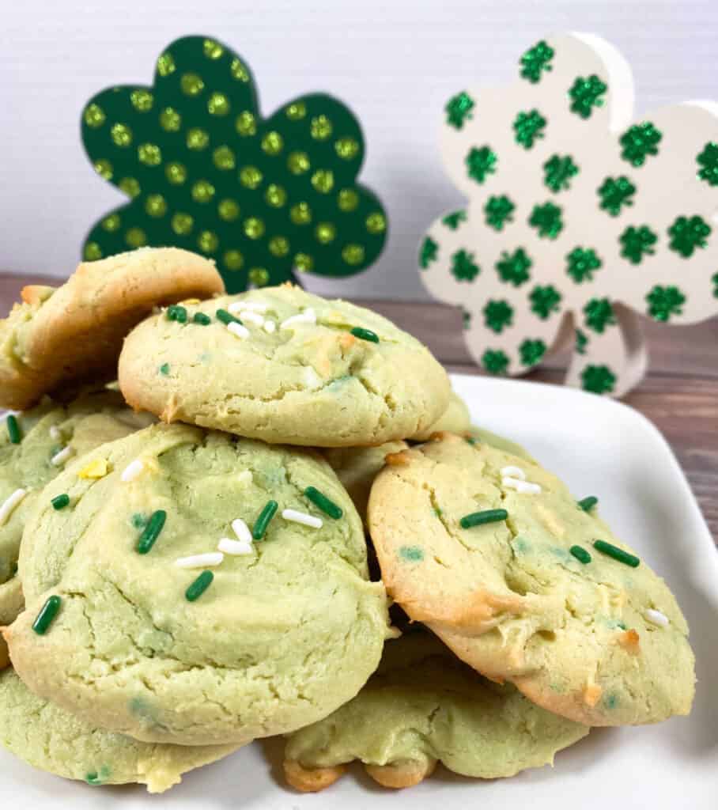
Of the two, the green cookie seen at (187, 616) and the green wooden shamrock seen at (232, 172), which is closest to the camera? Looking at the green cookie seen at (187, 616) and the green wooden shamrock seen at (232, 172), the camera sits closer to the green cookie.
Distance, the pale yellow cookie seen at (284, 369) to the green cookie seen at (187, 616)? The estimated distance from the green cookie seen at (187, 616) to the pale yellow cookie seen at (284, 369) is 5.1 centimetres.
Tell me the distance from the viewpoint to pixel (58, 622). In camera coordinates, pixel (58, 622) has a depth of 20.2 centimetres.
